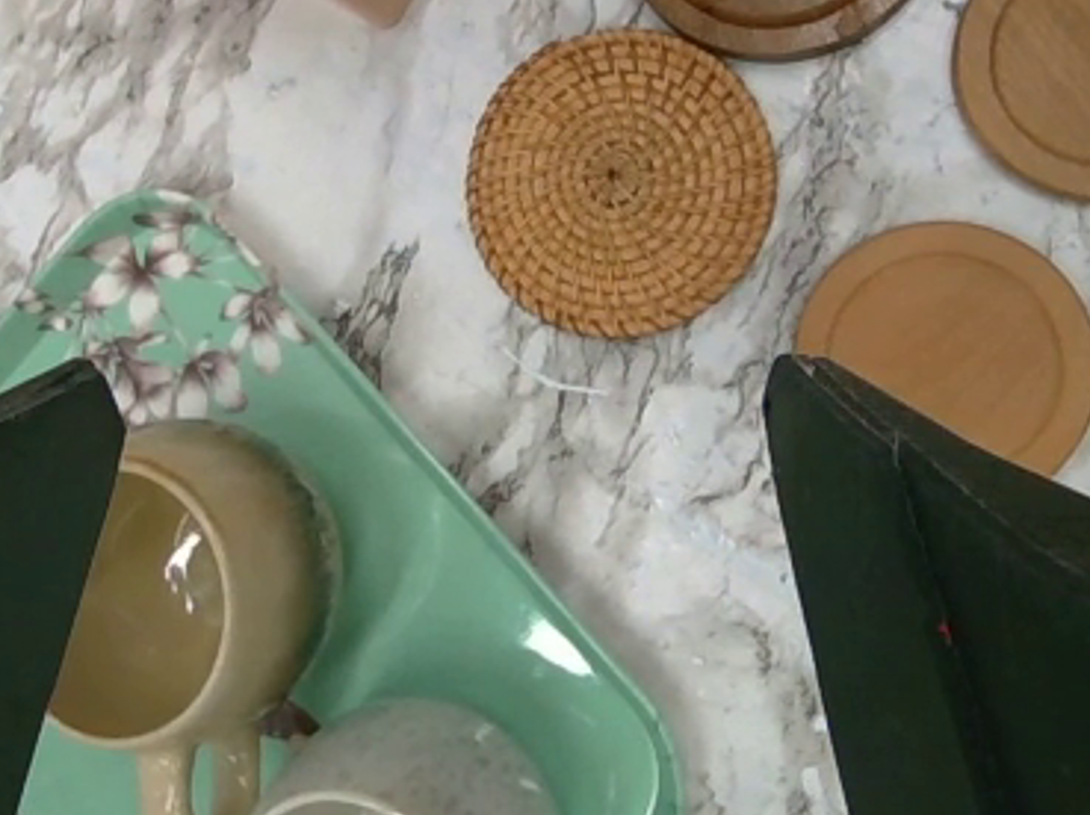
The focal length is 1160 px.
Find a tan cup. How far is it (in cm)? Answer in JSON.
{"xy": [199, 624], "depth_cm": 41.1}
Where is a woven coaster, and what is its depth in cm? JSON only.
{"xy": [618, 187], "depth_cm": 39.6}
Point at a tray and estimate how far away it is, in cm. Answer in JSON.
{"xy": [152, 296], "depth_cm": 44.8}
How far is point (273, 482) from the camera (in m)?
0.362
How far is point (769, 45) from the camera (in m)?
0.380
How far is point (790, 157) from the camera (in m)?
0.385
